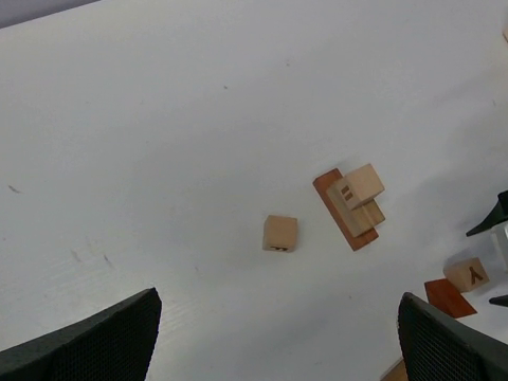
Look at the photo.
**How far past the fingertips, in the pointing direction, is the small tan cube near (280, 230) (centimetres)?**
19.6

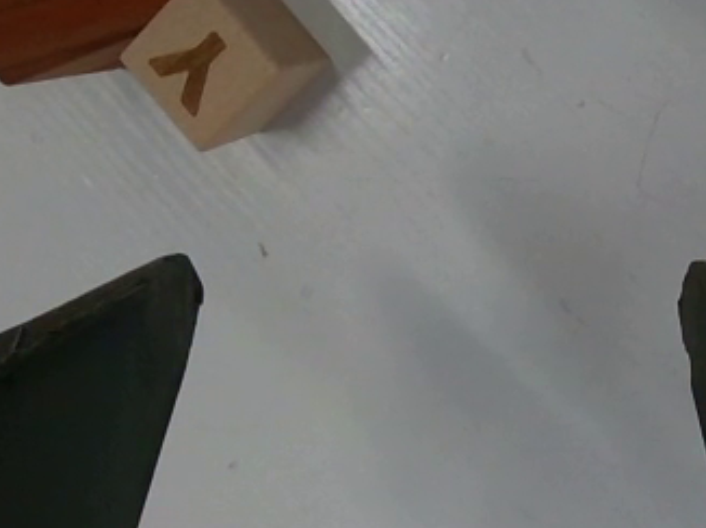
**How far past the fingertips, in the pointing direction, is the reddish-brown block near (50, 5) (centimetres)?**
7.6

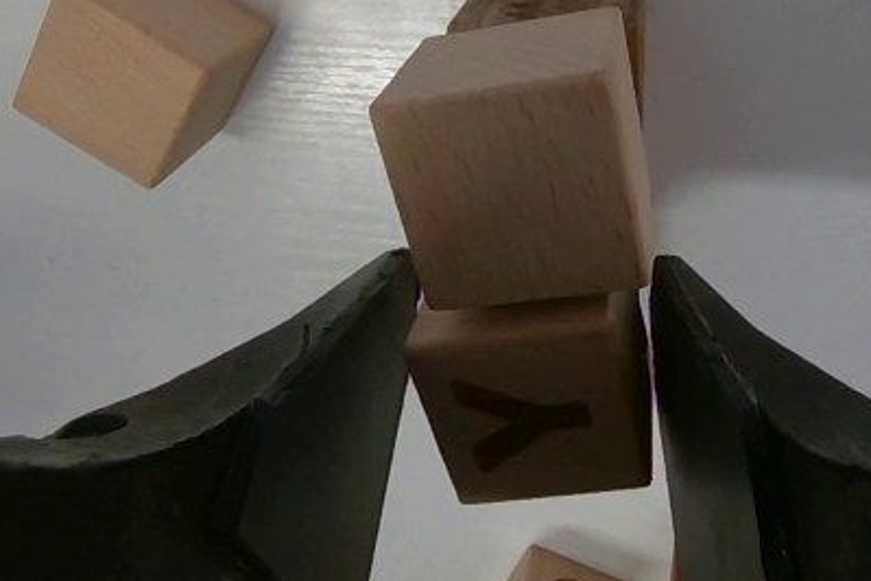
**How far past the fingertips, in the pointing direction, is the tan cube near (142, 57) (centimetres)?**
3.1

